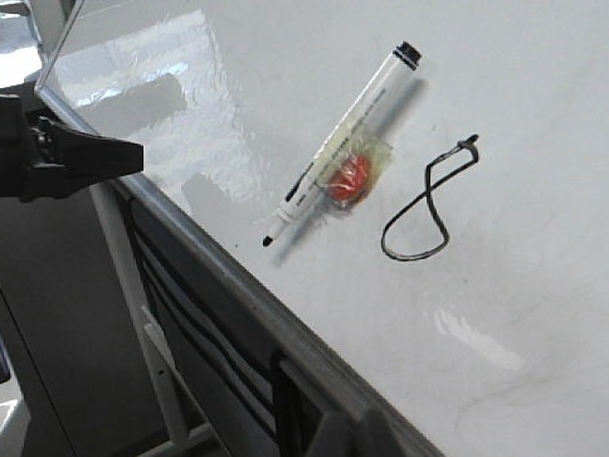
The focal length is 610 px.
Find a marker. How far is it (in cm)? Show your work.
Pixel: (380, 95)
Edges: (272, 242), (415, 49)
Size in pixels = √((415 − 272)² + (242 − 49)²) = 240 px
Actual size ≈ 14.3 cm
Depth = focal length × actual size ÷ size in pixels = 610 × 14.3 ÷ 240 = 36.3 cm
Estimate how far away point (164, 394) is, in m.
1.298
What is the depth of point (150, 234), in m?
0.546
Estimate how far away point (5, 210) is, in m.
0.936
